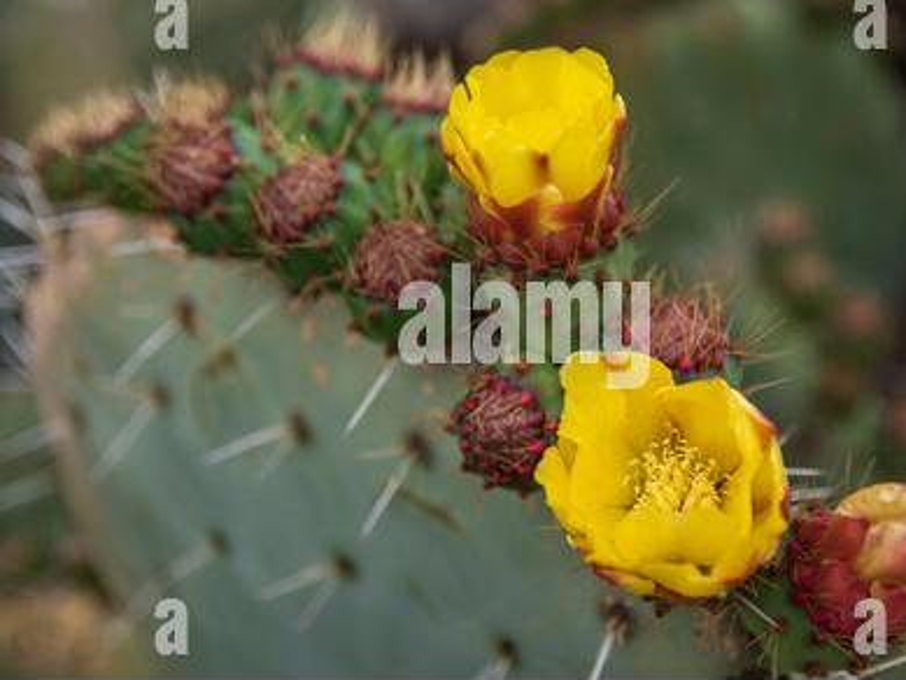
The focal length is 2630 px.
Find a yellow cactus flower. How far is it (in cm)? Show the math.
Pixel: (664, 480)
Edges: (562, 383), (769, 560)
Apparent span = sqrt((769 - 562)**2 + (560 - 383)**2) = 272 px
Real span ~ 6.8 cm
Distance = focal length * real span / apparent span = 2630 * 6.8 / 272 = 65.8 cm
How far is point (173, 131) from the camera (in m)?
0.807
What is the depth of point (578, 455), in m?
0.658
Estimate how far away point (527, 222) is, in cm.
70.1
